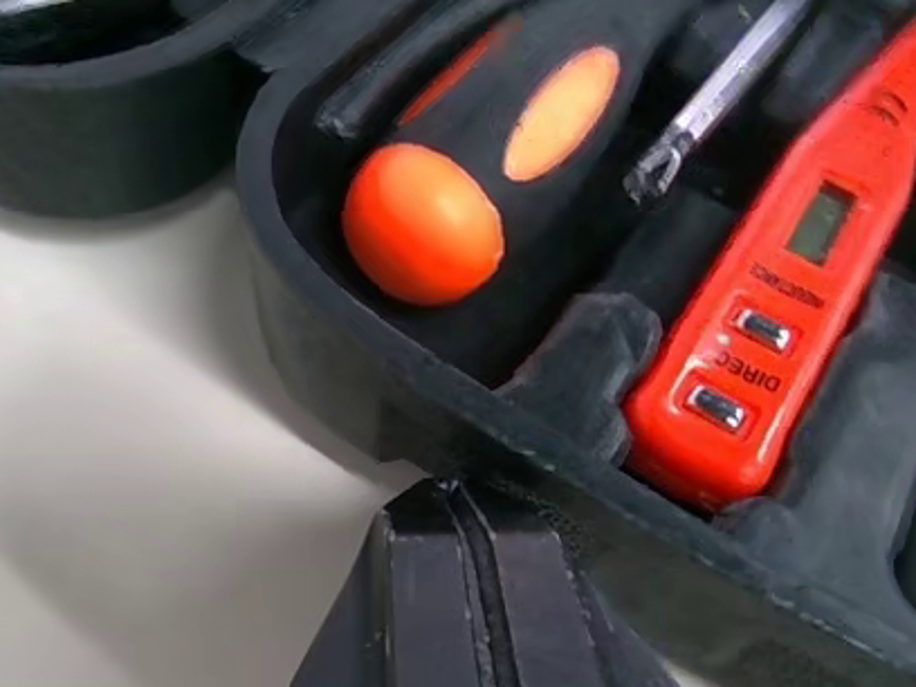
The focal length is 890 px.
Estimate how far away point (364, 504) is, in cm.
10.9
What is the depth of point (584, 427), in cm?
9.5
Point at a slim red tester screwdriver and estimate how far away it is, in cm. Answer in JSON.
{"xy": [721, 400], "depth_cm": 9.8}
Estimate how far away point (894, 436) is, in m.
0.099
